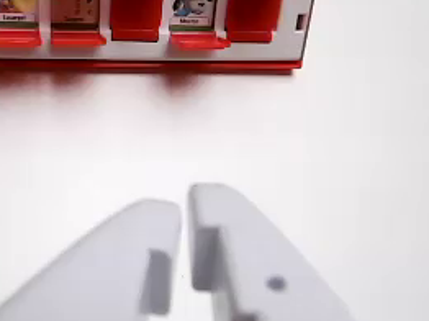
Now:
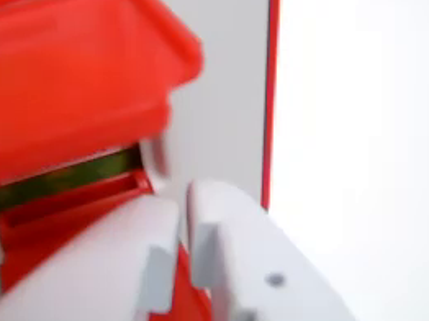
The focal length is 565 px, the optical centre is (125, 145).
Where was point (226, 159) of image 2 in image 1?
out of view
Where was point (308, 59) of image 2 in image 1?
out of view
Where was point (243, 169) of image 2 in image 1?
out of view
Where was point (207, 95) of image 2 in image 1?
out of view
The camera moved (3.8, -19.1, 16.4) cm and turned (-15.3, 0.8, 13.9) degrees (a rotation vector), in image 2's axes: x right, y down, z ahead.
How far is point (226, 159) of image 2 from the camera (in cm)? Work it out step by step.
Same point in image 1: out of view, so can't triangulate
Estimated depth ≈ 8.9 cm
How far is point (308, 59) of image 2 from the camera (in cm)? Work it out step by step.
Same point in image 1: out of view, so can't triangulate
Estimated depth ≈ 14.9 cm
